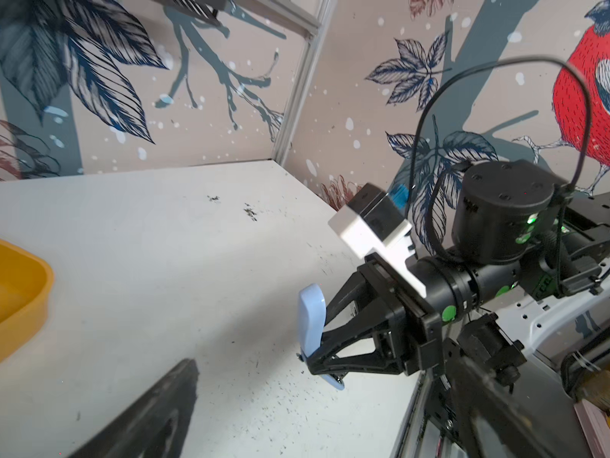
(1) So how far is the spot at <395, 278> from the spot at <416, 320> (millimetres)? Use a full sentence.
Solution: In the real scene, the spot at <395, 278> and the spot at <416, 320> are separated by 38mm, point to point.
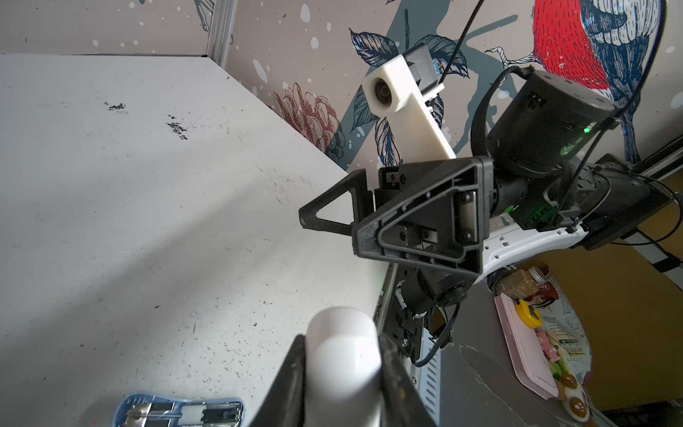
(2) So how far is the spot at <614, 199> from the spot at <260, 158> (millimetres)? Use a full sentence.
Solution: In the real scene, the spot at <614, 199> and the spot at <260, 158> are separated by 569mm, point to point.
